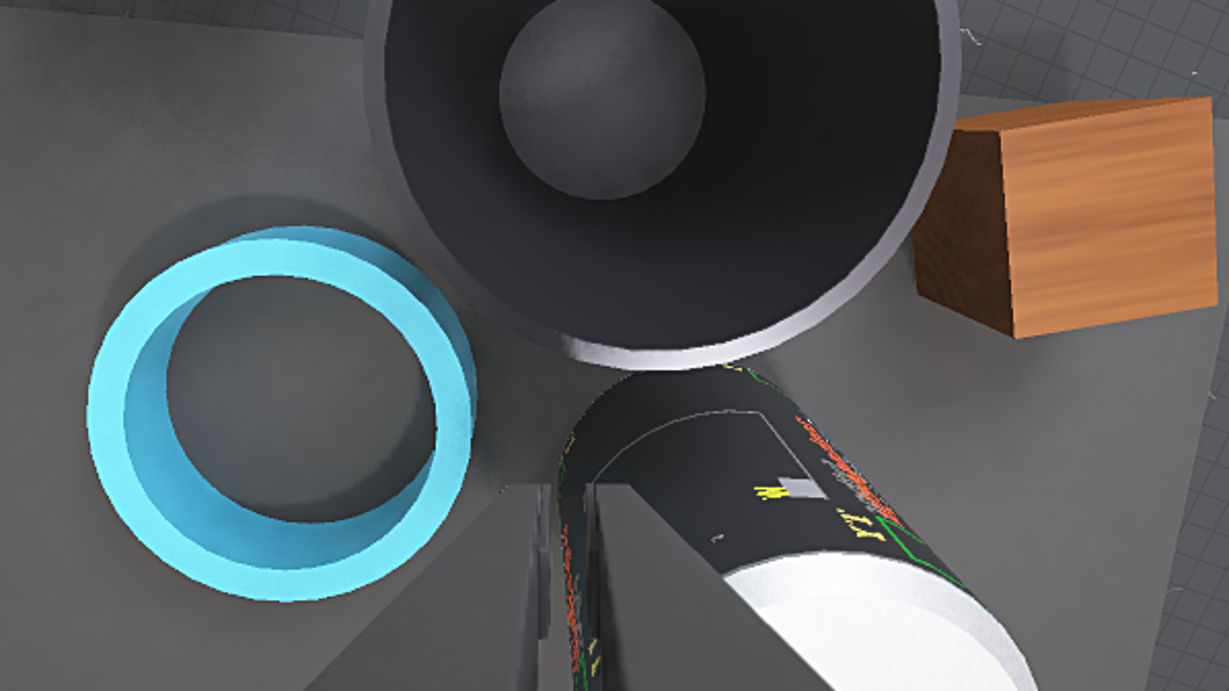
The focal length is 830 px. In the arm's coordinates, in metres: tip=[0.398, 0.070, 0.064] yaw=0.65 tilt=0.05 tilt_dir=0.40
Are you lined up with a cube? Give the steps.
Cube: at (1073, 214)
Going straight down, the gripper lands at: (547, 316)
Offset right in the picture: about 0.113 m
Offset up in the picture: about 0.032 m
Picture right, in the arm's axes = (cos(yaw), sin(yaw)) = (cos(0.65), sin(0.65)) = (0.796, 0.605)
Picture up, in the arm's axes = (-sin(yaw), cos(yaw)) = (-0.605, 0.796)
Move = offset right * picture right + offset up * picture up = 0.113 * (0.796, 0.605) + 0.032 * (-0.605, 0.796) = (0.071, 0.094) m
New position = tip + move = (0.398, 0.070) + (0.071, 0.094) = (0.469, 0.164) m
Distance to move = sqrt(0.071^2 + 0.094^2) = 0.118 m
Lined up (within 0.02 m)? 0.118 >= 0.02, so no
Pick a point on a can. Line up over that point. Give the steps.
Can: at (794, 554)
Going straight down, the gripper lands at: (547, 316)
Offset right in the picture: about 0.035 m
Offset up in the picture: about -0.012 m
Picture right, in the arm's axes = (cos(yaw), sin(yaw)) = (cos(0.65), sin(0.65)) = (0.796, 0.605)
Picture up, in the arm's axes = (-sin(yaw), cos(yaw)) = (-0.605, 0.796)
Move = offset right * picture right + offset up * picture up = 0.035 * (0.796, 0.605) + (-0.012) * (-0.605, 0.796) = (0.035, 0.012) m
New position = tip + move = (0.398, 0.070) + (0.035, 0.012) = (0.433, 0.082) m
Distance to move = sqrt(0.035^2 + 0.012^2) = 0.037 m
Lined up already (within 0.02 m)? 0.037 >= 0.02, so no
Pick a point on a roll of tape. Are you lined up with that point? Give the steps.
Roll of tape: at (212, 519)
Going straight down, the gripper lands at: (547, 316)
Offset right in the picture: about -0.089 m
Offset up in the picture: about -0.051 m
Picture right, in the arm's axes = (cos(yaw), sin(yaw)) = (cos(0.65), sin(0.65)) = (0.796, 0.605)
Picture up, in the arm's axes = (-sin(yaw), cos(yaw)) = (-0.605, 0.796)
Move = offset right * picture right + offset up * picture up = -0.089 * (0.796, 0.605) + (-0.051) * (-0.605, 0.796) = (-0.040, -0.094) m
New position = tip + move = (0.398, 0.070) + (-0.040, -0.094) = (0.358, -0.024) m
Distance to move = sqrt((-0.040)^2 + (-0.094)^2) = 0.102 m
Lined up (within 0.02 m)? 0.102 >= 0.02, so no
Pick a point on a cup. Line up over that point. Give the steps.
Cup: at (662, 62)
Going straight down, the gripper lands at: (547, 316)
Offset right in the picture: about 0.031 m
Offset up in the picture: about 0.067 m
Picture right, in the arm's axes = (cos(yaw), sin(yaw)) = (cos(0.65), sin(0.65)) = (0.796, 0.605)
Picture up, in the arm's axes = (-sin(yaw), cos(yaw)) = (-0.605, 0.796)
Move = offset right * picture right + offset up * picture up = 0.031 * (0.796, 0.605) + 0.067 * (-0.605, 0.796) = (-0.016, 0.072) m
New position = tip + move = (0.398, 0.070) + (-0.016, 0.072) = (0.382, 0.142) m
Distance to move = sqrt((-0.016)^2 + 0.072^2) = 0.074 m
Lined up already (within 0.02 m)? 0.074 >= 0.02, so no
